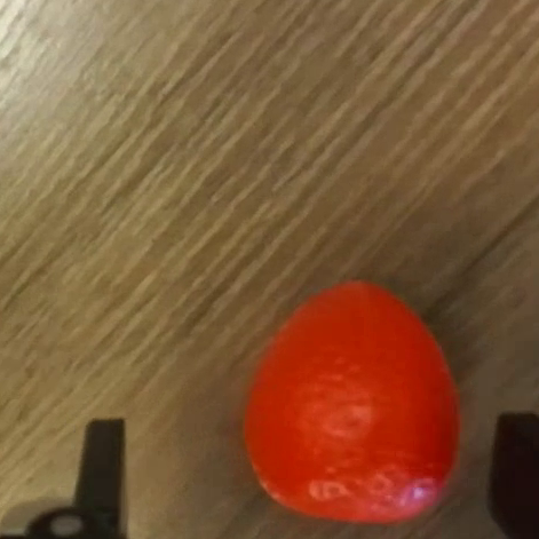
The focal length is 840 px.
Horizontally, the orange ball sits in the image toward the right.
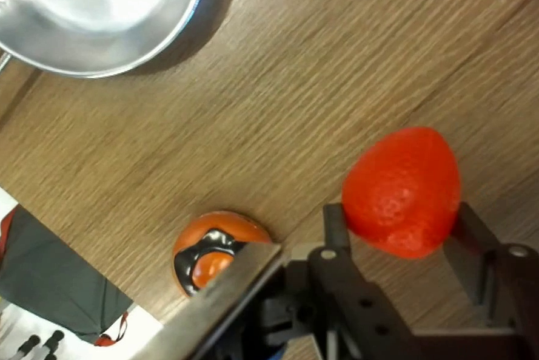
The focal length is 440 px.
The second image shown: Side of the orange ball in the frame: right.
